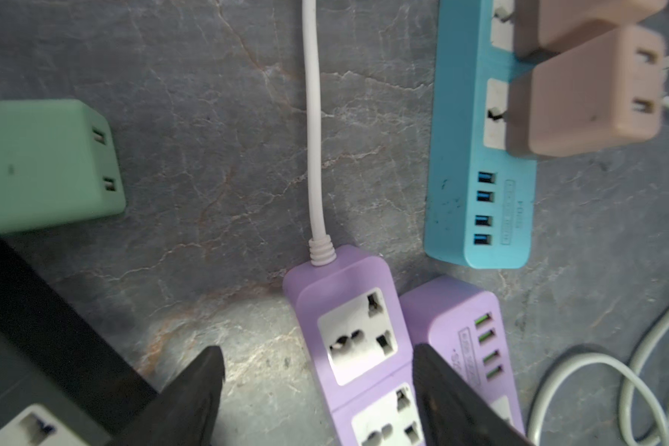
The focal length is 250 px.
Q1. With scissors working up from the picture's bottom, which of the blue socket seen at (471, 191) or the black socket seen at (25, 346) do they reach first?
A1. the black socket

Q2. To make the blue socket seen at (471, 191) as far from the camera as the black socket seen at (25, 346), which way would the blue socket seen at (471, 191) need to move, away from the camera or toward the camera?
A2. toward the camera

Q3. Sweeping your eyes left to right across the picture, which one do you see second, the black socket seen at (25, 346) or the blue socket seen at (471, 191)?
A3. the blue socket

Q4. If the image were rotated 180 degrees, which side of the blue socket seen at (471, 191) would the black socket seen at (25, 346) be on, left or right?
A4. right

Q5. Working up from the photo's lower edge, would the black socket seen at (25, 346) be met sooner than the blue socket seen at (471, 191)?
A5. yes

